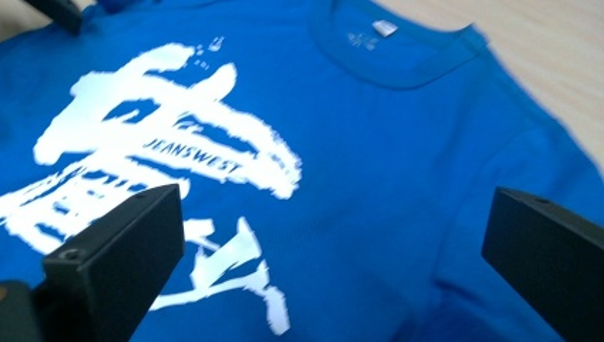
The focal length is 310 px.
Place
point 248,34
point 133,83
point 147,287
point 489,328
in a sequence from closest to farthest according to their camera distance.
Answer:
point 147,287
point 489,328
point 133,83
point 248,34

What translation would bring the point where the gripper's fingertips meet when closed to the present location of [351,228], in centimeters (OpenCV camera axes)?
(1.4, 2.0, 3.1)

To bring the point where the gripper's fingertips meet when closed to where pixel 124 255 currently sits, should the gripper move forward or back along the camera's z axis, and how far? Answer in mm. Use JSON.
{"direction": "back", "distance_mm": 51}

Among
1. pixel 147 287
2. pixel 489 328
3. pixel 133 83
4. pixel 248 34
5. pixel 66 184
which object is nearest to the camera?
pixel 147 287

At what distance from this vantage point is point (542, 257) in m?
0.068

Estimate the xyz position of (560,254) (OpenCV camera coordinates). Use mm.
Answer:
(54, 17, 64)

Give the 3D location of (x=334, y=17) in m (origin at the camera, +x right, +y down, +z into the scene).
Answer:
(0.025, -0.117, 0.236)

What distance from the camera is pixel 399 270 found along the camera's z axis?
0.132m

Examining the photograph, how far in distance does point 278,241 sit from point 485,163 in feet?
0.373

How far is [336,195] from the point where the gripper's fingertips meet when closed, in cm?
4.1

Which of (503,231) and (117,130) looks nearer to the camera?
(503,231)

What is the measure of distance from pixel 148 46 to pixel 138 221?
0.192 metres

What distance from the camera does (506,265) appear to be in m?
0.078

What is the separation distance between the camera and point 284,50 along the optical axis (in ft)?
0.703

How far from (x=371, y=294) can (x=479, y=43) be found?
0.568ft

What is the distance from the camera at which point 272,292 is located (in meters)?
0.128

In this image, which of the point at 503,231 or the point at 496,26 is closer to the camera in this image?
the point at 503,231

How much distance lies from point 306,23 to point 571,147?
184 mm

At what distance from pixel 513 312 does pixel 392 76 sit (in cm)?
14.3

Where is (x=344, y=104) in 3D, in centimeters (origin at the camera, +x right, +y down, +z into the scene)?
(2.5, -4.0, 18.6)

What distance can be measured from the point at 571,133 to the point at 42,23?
0.364 m

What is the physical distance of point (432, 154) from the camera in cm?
16.4

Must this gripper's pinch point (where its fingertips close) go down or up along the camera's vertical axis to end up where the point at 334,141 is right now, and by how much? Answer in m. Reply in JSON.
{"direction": "up", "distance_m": 0.023}

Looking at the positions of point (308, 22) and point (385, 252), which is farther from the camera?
point (308, 22)

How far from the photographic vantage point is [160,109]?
18.4 centimetres

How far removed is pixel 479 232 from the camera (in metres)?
0.141

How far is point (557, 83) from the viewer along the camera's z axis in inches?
7.96
